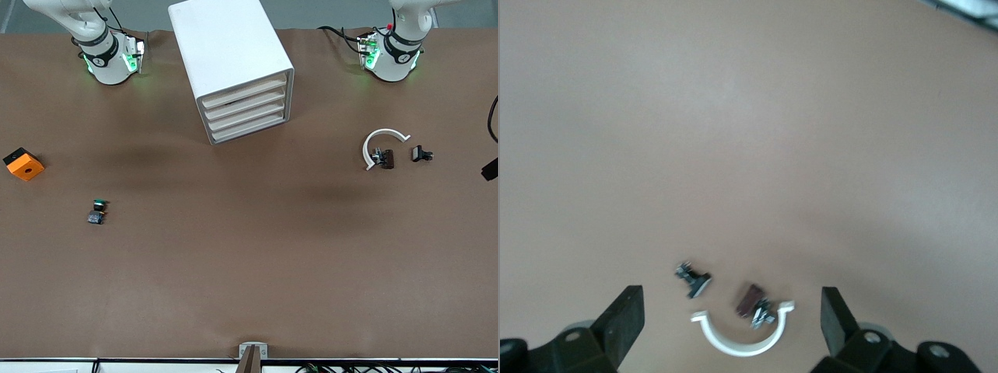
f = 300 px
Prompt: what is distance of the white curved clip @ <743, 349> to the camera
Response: Seen from the camera, the white curved clip @ <743, 349> lies at a depth of 59.2 cm.

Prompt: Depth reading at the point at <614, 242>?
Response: From the lens, the point at <614, 242> is about 61.1 cm away.

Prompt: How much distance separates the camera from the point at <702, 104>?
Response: The distance between the lens and the point at <702, 104> is 56.0 cm.

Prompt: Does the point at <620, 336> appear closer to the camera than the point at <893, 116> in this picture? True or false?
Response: true

